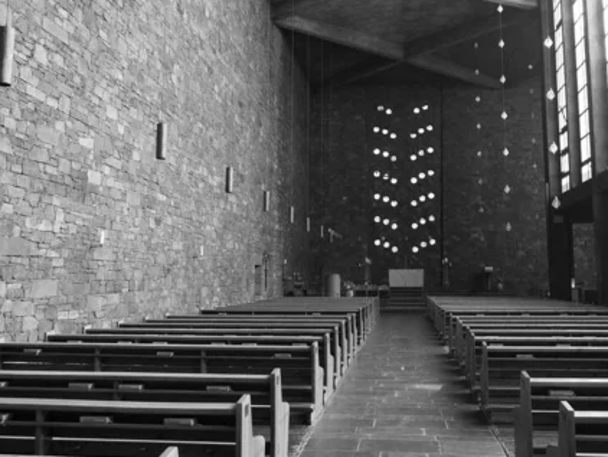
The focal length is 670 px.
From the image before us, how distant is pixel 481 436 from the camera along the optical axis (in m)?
4.46

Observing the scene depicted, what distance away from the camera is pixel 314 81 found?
21.9 m

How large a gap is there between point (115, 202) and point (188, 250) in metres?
2.60

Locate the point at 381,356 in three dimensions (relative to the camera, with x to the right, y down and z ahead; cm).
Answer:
(98, 162, 852)

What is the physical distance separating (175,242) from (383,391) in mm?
4488

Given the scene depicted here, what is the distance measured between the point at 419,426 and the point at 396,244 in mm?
16863

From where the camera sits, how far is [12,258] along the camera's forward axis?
223 inches

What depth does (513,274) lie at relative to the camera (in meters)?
21.0

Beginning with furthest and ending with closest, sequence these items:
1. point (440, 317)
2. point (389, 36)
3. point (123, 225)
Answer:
point (389, 36) → point (440, 317) → point (123, 225)

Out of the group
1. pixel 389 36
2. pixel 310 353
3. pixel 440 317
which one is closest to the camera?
pixel 310 353

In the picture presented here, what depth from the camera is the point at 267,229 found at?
15.7 meters

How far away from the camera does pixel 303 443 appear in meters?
4.30

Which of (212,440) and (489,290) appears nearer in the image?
(212,440)

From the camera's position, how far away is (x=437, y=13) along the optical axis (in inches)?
673

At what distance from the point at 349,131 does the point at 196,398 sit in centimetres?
1932

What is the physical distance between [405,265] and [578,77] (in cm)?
911

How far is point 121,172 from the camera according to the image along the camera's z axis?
7.80 meters

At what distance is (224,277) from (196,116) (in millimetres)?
3105

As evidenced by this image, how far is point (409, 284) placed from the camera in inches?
789

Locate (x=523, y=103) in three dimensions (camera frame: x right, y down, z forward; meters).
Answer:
(7.23, -4.12, 21.40)

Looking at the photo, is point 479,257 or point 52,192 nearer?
point 52,192

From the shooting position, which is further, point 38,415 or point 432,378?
point 432,378

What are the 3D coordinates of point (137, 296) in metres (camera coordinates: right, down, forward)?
(-2.01, 0.81, 8.24)
